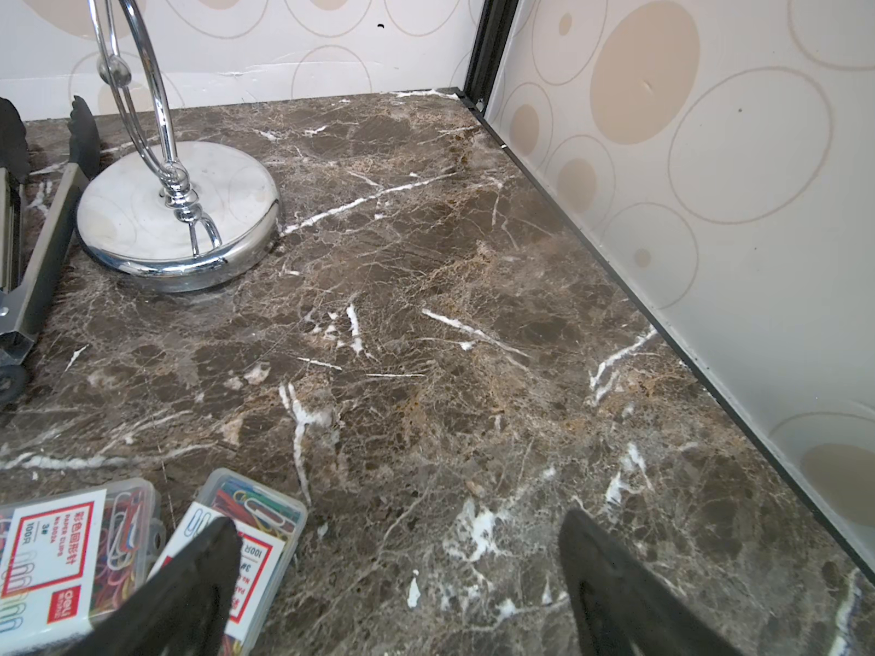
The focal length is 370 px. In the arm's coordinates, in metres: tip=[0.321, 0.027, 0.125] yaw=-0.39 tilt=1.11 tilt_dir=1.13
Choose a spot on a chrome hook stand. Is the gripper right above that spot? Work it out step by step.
Chrome hook stand: at (129, 238)
Going straight down, the gripper lands at: (379, 576)
Error right in the image ≈ -0.185 m
Error up in the image ≈ 0.181 m
Image right, in the arm's axes = (cos(yaw), sin(yaw)) = (cos(-0.39), sin(-0.39)) = (0.925, -0.380)
Image up, in the arm's axes = (-sin(yaw), cos(yaw)) = (0.380, 0.925)
Move = error right × image right + error up × image up = -0.185 × (0.925, -0.380) + 0.181 × (0.380, 0.925) = (-0.102, 0.238) m
Goal = tip + move = (0.321, 0.027) + (-0.102, 0.238) = (0.219, 0.265) m
Length of the move = √((-0.102)² + 0.238²) = 0.259 m
Lined up (within 0.02 m)? 0.259 ≥ 0.02, so no
